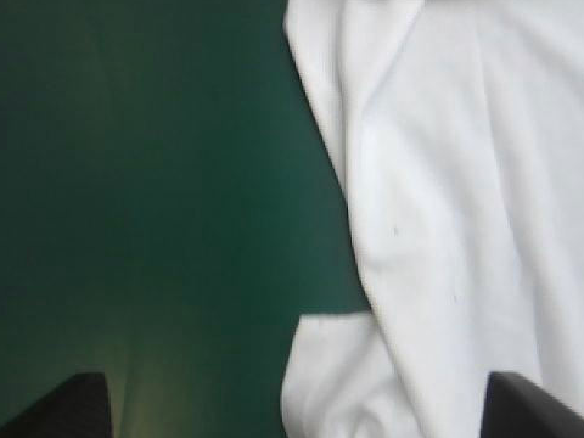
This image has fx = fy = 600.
The Euclidean distance from the gripper fingertips to the white T-shirt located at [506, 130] is 26.9 cm.
